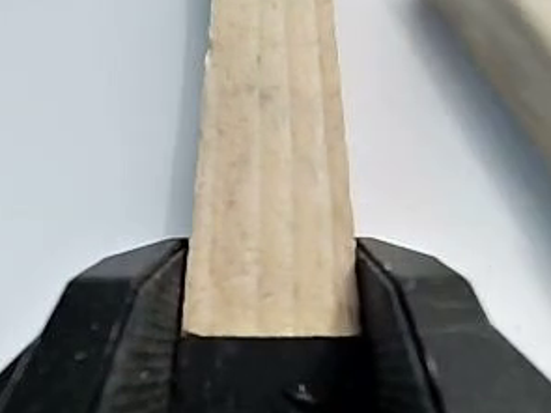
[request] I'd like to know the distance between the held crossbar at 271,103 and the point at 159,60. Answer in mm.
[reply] 38 mm
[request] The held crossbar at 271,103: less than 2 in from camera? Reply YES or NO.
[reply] NO
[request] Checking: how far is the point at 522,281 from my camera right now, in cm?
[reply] 10 cm
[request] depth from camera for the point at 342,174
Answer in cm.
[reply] 10 cm
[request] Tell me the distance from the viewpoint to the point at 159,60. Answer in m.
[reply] 0.13 m
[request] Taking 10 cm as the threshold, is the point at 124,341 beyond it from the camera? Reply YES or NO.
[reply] NO
